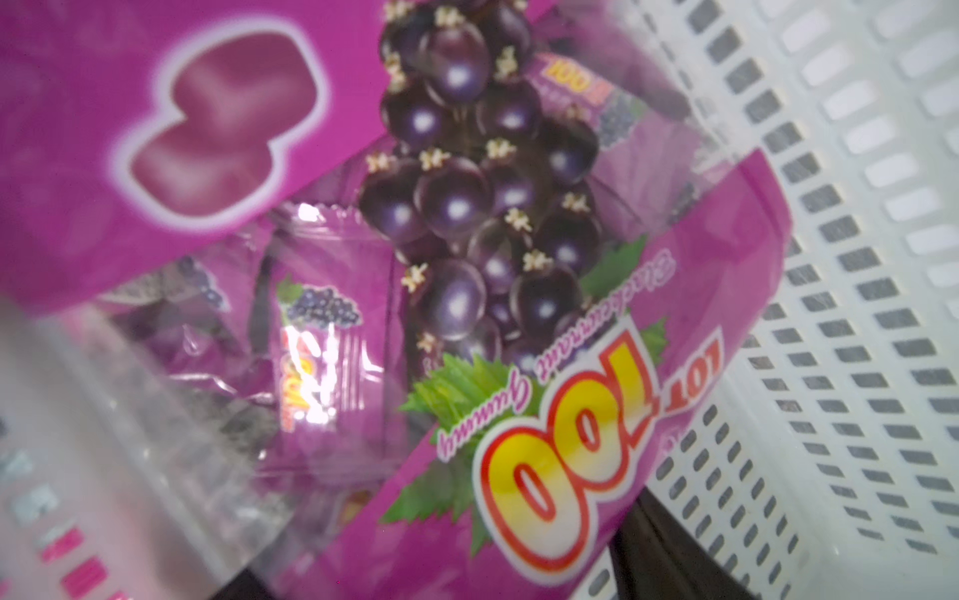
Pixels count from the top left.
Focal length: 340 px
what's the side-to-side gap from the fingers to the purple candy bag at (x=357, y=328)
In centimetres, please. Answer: 2.5 centimetres left
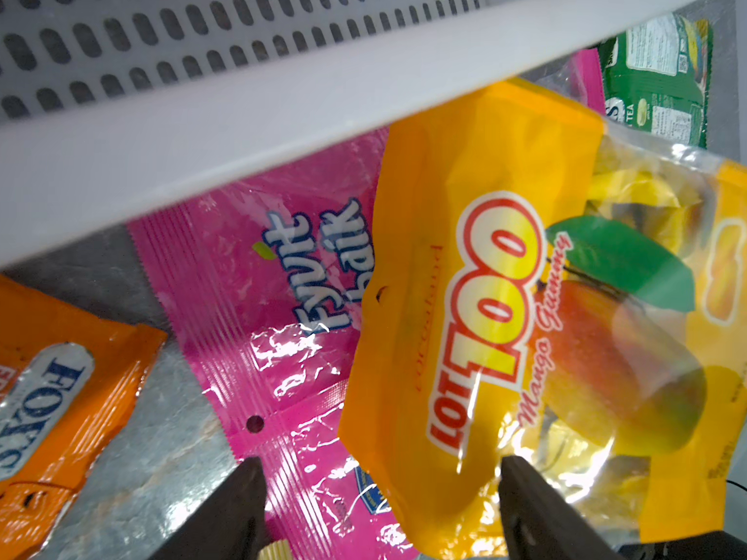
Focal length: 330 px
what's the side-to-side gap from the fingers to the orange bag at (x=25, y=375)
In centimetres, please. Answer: 10.9 centimetres left
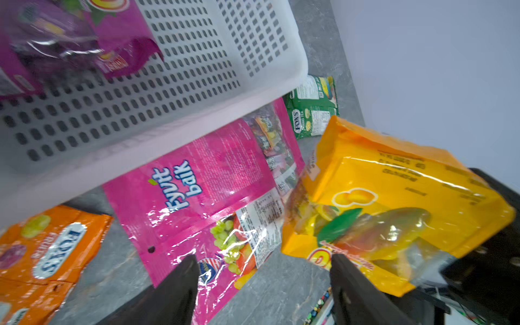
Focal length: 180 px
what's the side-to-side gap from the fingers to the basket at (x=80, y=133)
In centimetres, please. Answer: 18.6 centimetres left
